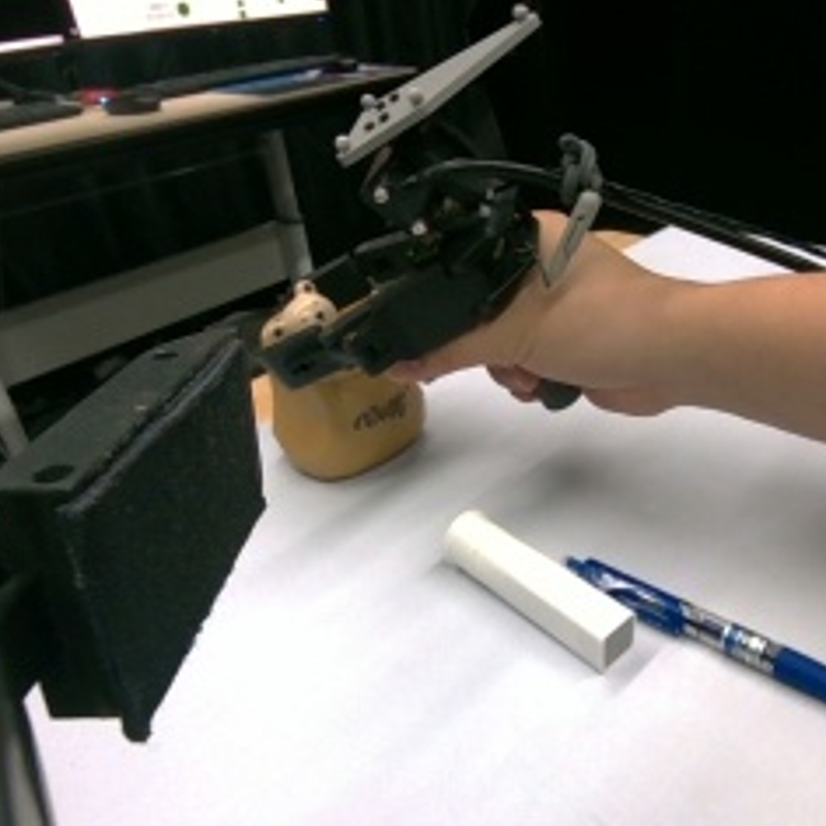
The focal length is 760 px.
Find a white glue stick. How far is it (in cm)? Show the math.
Pixel: (586, 621)
Edge pixels: (523, 610), (556, 561)
Apparent size = √((556 - 523)² + (610 - 561)²) = 59 px
Actual size ≈ 2.4 cm
Distance = focal length · actual size / apparent size = 760 · 2.4 / 59 = 30.9 cm
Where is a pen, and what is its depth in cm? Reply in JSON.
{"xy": [663, 610], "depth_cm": 29.9}
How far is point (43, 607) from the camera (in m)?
0.07
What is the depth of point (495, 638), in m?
0.31
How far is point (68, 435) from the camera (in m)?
0.08
